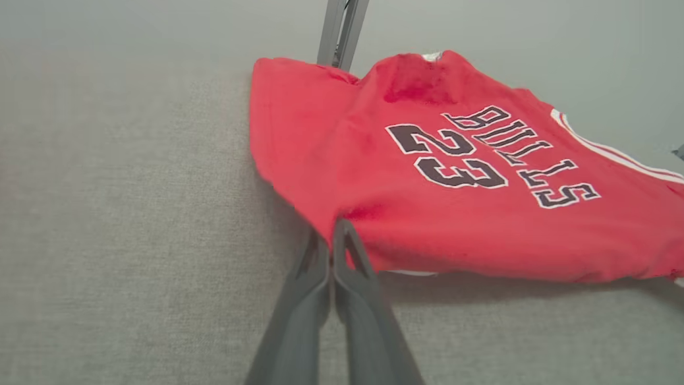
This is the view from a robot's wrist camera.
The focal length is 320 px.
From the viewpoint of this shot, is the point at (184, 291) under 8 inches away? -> yep
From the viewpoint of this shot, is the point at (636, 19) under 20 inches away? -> nope
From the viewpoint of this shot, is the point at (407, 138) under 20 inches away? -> yep
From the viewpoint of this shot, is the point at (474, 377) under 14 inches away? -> yep
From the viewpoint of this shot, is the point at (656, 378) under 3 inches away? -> nope
